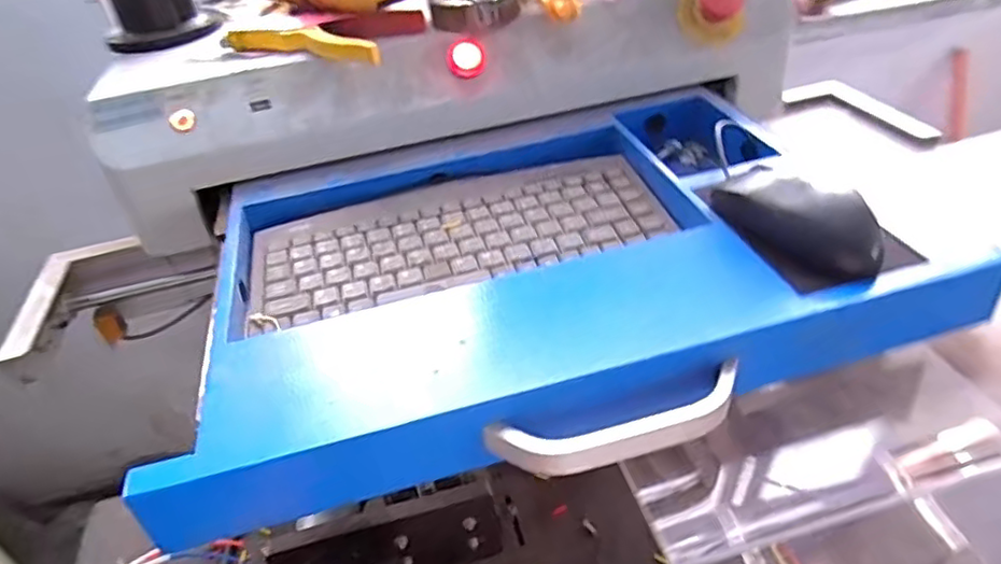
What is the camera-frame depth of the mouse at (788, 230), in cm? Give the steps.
Opposite edges: (716, 186), (879, 273)
Actual size across the view ≈ 11.3 cm
Apparent size = √((879 − 716)² + (273 − 186)²) = 185 px
Focal length ≈ 670 px
Distance = focal length × actual size ÷ apparent size = 670 × 11.3 ÷ 185 = 40.9 cm
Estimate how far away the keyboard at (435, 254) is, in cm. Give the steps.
Opposite edges: (249, 284), (646, 186)
Actual size across the view ≈ 30.1 cm
Apparent size = √((646 − 249)² + (284 − 186)²) = 409 px
Distance = focal length × actual size ÷ apparent size = 670 × 30.1 ÷ 409 = 49.3 cm
